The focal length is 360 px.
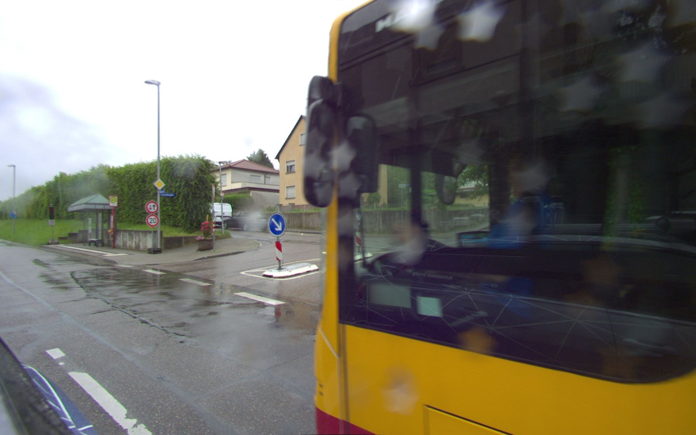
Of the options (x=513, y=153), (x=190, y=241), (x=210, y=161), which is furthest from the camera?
(x=210, y=161)

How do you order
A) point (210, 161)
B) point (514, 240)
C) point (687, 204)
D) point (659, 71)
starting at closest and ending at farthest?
point (659, 71), point (687, 204), point (514, 240), point (210, 161)

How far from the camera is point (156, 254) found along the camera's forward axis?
17094 mm

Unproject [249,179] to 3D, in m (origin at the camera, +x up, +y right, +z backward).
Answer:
(4.92, -12.85, -49.74)

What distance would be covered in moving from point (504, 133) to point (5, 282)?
1206cm

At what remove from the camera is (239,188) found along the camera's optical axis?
4626 centimetres

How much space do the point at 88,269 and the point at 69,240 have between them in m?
19.5

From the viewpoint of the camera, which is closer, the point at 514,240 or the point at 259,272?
the point at 259,272

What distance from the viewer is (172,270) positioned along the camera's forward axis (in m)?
11.5

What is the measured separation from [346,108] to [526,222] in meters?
26.7

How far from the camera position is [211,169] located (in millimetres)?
21337

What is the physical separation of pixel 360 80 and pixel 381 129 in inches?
17.1

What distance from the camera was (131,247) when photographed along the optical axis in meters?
19.4

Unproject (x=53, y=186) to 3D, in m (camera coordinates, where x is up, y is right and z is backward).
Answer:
(3.06, -30.09, -37.66)

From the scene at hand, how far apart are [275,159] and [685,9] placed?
135 feet

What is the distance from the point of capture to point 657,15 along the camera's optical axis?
1070 mm

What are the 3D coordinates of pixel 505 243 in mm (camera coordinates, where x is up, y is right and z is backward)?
(-1082, 6715, -14912)

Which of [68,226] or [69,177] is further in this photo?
[69,177]

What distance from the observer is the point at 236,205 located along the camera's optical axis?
41.7 m

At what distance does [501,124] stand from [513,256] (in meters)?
6.60

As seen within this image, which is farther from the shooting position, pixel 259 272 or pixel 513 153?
pixel 259 272

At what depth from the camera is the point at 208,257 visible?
1444 centimetres

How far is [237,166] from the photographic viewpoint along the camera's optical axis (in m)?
49.0
